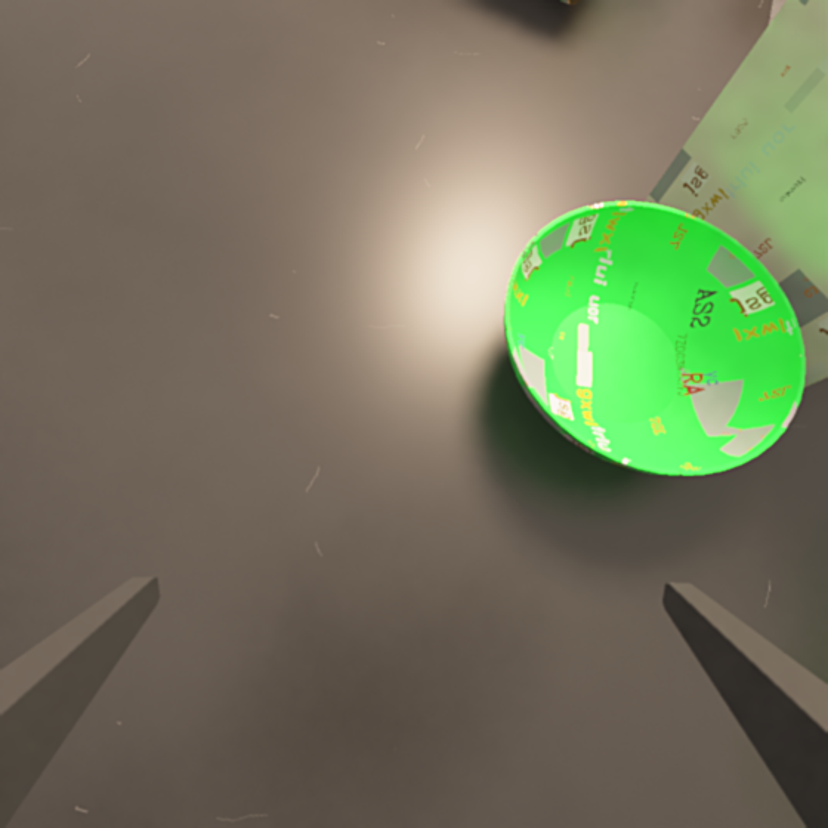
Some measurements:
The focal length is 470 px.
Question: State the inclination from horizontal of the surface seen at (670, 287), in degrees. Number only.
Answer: 39

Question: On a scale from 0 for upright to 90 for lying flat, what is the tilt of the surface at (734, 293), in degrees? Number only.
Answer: 33

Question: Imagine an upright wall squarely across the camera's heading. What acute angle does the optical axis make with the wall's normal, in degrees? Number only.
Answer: 71

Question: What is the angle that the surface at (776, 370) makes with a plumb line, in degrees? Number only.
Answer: 24

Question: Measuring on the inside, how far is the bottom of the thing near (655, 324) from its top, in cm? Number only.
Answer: 2.7

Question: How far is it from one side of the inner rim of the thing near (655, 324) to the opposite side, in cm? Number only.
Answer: 9.3

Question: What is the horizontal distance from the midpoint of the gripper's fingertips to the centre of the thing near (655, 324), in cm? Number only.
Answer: 11.0

